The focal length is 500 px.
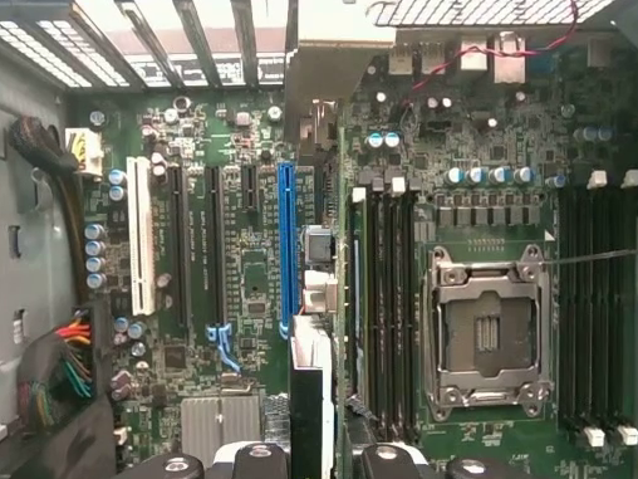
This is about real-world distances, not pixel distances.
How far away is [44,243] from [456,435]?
254 mm

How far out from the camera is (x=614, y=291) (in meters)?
0.30

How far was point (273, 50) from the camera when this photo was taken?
9.03 inches

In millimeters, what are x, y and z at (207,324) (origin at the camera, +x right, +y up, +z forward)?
(-64, -49, 279)

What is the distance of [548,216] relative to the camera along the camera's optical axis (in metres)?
0.30

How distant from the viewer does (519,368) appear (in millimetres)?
294

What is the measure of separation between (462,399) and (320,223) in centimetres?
13.2

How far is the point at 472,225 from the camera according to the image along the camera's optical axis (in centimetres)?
29.2

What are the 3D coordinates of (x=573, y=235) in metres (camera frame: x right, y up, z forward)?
(0.149, 0.002, 0.297)

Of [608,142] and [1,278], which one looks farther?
[608,142]

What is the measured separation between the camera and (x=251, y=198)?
0.912 ft

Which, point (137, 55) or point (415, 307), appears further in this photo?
point (415, 307)

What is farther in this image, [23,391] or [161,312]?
[161,312]

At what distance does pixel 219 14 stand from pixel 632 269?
273mm

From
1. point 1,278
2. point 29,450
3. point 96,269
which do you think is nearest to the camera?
point 29,450

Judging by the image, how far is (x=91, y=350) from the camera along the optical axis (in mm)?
251

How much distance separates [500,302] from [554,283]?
3.5cm

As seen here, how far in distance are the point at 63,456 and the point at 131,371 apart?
0.264 ft

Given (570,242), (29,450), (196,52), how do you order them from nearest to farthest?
(29,450) → (196,52) → (570,242)

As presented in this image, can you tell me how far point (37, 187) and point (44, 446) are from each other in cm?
12.2

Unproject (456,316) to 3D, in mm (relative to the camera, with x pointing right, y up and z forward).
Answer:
(80, -45, 290)

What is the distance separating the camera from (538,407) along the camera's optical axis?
0.30 meters

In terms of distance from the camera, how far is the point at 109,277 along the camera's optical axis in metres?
0.27
